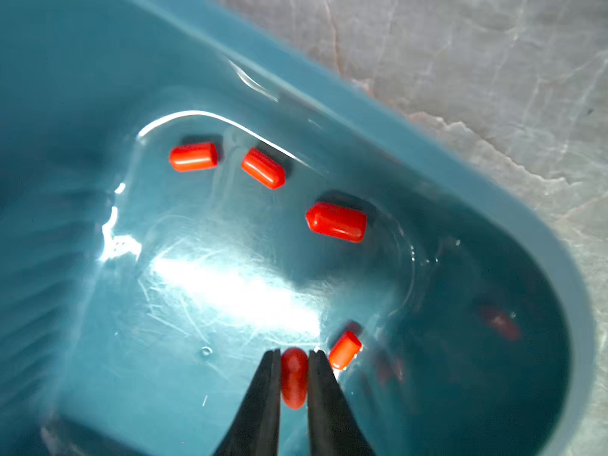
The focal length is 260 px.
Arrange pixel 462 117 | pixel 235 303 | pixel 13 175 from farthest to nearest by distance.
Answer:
pixel 235 303, pixel 462 117, pixel 13 175

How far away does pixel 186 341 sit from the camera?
5.15 inches

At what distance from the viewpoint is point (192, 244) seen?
4.58 inches

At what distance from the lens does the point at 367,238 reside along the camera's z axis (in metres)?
0.115

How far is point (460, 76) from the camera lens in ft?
0.328

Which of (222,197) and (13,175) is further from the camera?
(222,197)

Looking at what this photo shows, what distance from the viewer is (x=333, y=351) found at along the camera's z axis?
0.128 m

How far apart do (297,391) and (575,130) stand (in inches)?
5.51

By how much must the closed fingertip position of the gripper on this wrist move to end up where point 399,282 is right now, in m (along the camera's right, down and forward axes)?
(0.048, -0.026, 0.023)

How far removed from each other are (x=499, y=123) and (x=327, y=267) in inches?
3.45

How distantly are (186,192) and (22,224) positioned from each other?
5.5 centimetres

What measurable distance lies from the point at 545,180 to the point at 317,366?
0.380 ft

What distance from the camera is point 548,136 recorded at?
4.18 inches

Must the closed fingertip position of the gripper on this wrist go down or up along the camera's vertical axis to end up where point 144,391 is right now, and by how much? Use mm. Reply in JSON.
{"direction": "down", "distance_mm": 37}

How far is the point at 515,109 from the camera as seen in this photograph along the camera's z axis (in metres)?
0.103

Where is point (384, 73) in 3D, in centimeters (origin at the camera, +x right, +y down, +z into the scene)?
(3.1, -5.5, 9.9)

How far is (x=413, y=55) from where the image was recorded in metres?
0.098

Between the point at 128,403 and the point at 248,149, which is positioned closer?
the point at 248,149

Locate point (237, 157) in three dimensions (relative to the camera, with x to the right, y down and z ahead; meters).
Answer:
(-0.028, -0.028, 0.106)

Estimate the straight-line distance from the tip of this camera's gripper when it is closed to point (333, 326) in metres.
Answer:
0.037

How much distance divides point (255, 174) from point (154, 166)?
0.148 feet

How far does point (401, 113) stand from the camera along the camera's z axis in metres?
0.103

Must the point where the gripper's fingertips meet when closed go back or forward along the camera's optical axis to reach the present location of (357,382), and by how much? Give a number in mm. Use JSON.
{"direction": "forward", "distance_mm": 32}

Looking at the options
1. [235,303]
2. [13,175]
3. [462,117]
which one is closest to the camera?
[13,175]

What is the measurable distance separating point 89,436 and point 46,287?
4.06 inches

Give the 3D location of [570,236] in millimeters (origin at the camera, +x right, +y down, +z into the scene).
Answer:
(115, 4, 118)

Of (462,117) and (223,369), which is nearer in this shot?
(462,117)
